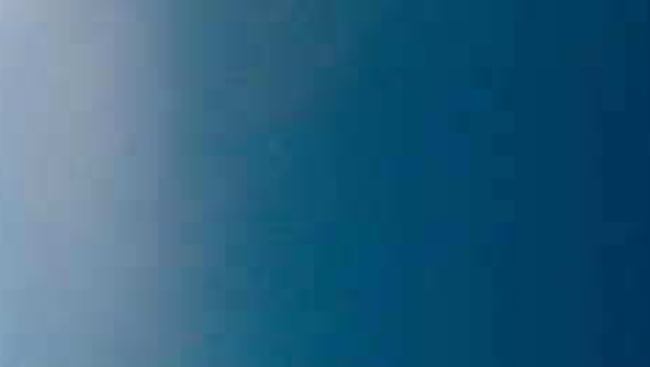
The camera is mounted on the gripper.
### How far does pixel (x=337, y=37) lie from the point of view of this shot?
0.039m

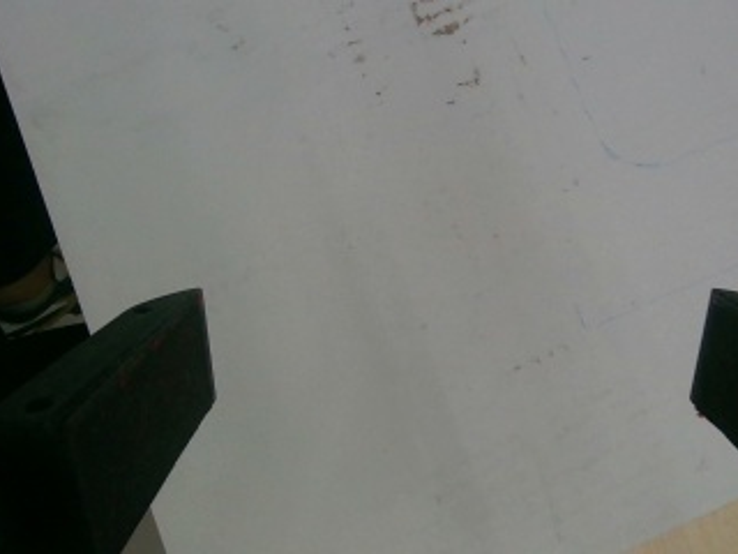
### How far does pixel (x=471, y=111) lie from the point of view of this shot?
0.286m

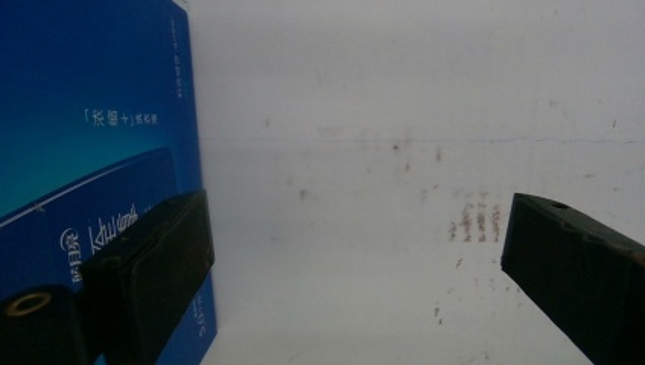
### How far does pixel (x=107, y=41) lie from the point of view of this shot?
0.139m

